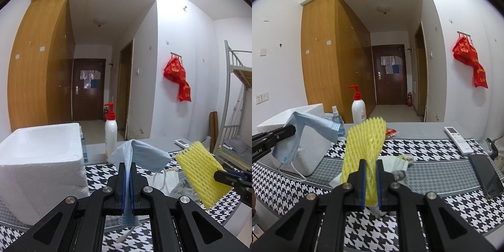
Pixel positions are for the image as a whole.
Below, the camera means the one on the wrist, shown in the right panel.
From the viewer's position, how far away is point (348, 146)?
0.16 metres

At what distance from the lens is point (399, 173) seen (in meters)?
0.23

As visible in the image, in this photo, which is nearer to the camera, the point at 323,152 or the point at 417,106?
the point at 323,152

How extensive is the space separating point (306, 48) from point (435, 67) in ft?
5.99

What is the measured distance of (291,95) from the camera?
1.20 metres

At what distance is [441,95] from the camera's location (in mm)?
1298

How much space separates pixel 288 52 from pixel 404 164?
1.76 metres

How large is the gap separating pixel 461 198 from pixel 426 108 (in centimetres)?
204.9

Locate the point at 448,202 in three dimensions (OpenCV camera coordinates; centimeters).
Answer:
(14.9, 15.4, 17.5)

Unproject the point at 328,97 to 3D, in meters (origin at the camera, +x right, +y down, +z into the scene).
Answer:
(-0.660, -0.392, 1.471)

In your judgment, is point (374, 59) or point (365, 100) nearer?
point (365, 100)

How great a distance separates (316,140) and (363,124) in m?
0.22

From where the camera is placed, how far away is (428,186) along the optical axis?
0.742 feet

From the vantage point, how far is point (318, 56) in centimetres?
124.2

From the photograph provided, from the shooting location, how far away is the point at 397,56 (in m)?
3.28

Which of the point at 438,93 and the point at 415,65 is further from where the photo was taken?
the point at 415,65

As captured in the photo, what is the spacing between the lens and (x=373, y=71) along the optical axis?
3588mm
